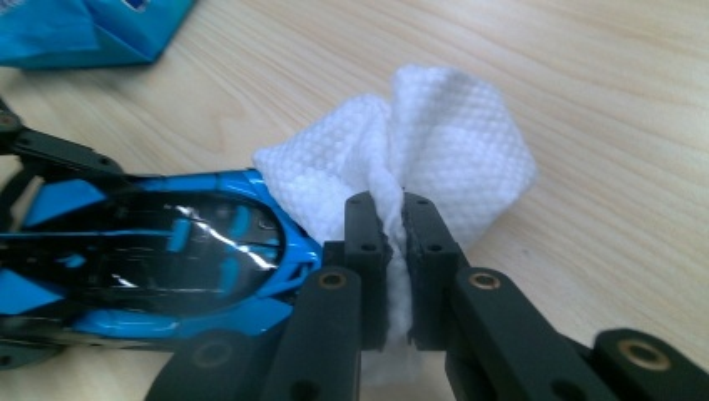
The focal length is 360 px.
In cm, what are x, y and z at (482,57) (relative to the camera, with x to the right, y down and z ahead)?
(6.3, -7.0, 17.9)

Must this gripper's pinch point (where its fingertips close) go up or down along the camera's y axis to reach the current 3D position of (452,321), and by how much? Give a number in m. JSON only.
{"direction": "down", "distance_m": 0.017}

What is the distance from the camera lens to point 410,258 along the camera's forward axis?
78mm

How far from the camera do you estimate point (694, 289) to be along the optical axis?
0.116 meters

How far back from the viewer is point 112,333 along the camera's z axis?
0.117 metres

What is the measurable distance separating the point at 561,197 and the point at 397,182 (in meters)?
0.081

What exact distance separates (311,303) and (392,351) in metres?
0.031

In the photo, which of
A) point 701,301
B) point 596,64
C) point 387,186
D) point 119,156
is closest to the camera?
point 387,186

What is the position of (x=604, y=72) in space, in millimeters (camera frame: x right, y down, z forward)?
(113, -57, 162)

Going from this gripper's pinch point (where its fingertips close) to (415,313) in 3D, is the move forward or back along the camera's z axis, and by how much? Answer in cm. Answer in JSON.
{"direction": "back", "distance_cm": 3.8}

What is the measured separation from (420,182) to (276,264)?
55mm

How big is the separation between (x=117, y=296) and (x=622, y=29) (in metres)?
0.240

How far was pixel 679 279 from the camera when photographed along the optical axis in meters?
0.118

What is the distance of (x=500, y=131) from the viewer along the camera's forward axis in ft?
0.338

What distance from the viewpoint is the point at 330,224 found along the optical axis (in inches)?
3.88

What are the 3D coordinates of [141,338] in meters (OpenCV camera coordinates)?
(-0.068, 0.044, 0.116)

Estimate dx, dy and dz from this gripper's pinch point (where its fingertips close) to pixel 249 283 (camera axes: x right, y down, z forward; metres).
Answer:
(-0.042, 0.020, 0.005)

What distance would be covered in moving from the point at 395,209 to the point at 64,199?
13.6cm

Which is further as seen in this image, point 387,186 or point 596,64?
point 596,64

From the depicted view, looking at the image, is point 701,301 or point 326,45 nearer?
point 701,301

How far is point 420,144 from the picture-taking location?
0.323 ft

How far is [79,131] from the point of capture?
0.665 ft

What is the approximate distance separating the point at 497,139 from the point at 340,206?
0.160 feet

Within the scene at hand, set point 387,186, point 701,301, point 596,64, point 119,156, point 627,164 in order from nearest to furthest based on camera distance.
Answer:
point 387,186 → point 701,301 → point 627,164 → point 596,64 → point 119,156

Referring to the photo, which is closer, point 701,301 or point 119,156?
point 701,301

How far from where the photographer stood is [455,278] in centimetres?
6.7

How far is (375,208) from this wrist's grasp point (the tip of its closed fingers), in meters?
0.025
